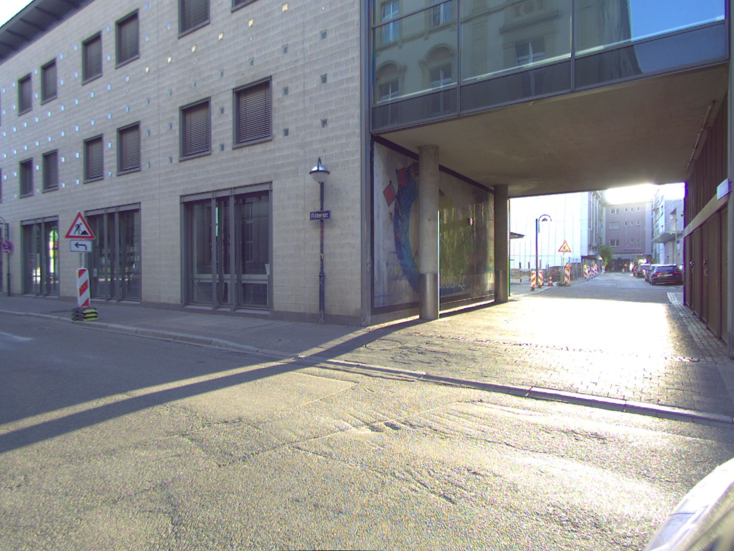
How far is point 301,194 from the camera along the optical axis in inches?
433

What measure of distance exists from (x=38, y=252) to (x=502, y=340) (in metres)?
20.2

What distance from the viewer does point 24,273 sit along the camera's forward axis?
782 inches

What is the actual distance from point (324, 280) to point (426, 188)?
135 inches

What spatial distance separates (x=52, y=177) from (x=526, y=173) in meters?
18.9

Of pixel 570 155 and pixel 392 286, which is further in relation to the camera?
pixel 570 155

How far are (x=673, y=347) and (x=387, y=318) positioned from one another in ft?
17.9

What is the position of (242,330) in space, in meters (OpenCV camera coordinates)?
(-2.67, 1.14, 9.63)

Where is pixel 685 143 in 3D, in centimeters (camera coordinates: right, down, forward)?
(811, -326, 1222)

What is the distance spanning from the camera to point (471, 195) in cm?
1605

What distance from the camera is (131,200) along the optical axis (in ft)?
48.8

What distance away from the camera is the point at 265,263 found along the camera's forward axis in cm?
1263

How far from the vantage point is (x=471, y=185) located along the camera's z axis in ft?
52.6

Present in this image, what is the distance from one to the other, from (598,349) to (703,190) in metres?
8.32

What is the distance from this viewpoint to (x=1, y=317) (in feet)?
42.3

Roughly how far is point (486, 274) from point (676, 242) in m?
56.8

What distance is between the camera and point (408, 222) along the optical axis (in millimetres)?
11821

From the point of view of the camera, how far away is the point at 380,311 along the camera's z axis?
1061 cm

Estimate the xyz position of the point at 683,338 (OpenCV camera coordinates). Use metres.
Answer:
(5.63, 1.08, 8.57)

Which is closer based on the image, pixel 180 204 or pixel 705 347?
pixel 705 347

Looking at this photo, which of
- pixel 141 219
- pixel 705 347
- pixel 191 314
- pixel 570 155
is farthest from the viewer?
pixel 141 219

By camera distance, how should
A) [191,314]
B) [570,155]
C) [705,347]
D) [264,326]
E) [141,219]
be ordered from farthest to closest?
[141,219]
[570,155]
[191,314]
[264,326]
[705,347]

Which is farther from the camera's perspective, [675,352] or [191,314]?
[191,314]
